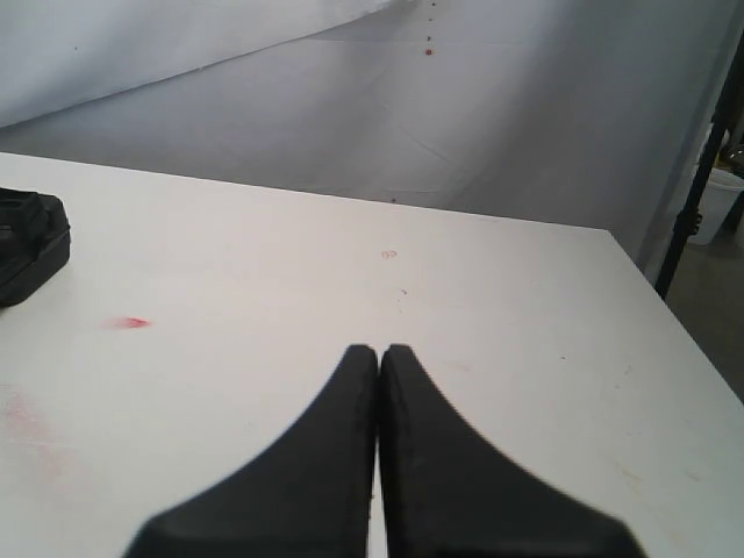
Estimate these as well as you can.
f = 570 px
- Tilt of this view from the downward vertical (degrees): 59
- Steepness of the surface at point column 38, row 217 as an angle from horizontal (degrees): 75
